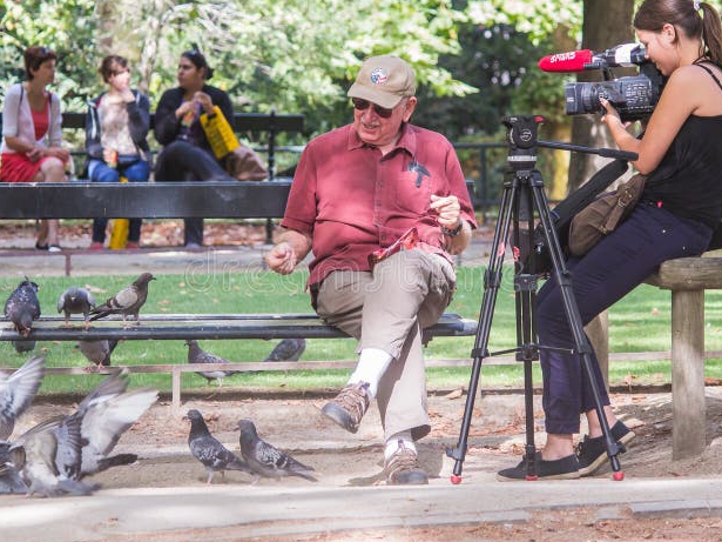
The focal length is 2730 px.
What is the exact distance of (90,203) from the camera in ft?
45.4

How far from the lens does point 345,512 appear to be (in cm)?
889

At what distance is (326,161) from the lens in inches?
471

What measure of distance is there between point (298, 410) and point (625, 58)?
3.82 meters

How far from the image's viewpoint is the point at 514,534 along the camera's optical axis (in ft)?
28.1

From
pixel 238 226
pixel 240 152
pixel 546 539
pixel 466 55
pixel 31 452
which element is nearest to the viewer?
pixel 546 539

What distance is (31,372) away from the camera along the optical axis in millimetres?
11913

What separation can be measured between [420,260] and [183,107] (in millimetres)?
10578

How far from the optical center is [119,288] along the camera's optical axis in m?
21.4

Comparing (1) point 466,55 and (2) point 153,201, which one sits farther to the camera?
(1) point 466,55

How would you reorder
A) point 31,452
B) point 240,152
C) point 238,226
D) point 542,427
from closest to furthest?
point 31,452
point 542,427
point 240,152
point 238,226

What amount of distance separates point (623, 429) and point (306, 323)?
1.68 m

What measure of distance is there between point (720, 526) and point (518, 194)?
2433 millimetres

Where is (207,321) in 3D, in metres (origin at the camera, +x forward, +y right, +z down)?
(13.70, -0.77, 0.25)

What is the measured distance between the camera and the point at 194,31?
39849 millimetres

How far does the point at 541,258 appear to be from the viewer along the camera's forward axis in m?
11.3

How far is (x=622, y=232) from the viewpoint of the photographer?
36.1 ft

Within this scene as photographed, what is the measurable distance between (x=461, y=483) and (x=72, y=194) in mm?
3795

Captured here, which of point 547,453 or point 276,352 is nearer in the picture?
point 547,453

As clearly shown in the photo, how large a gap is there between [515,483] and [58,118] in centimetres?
1318

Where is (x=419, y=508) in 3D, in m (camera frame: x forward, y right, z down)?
(8.94, 0.19, 0.78)

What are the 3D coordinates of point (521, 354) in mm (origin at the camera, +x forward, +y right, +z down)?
(10871, 641, 332)

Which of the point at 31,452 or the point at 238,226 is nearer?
the point at 31,452
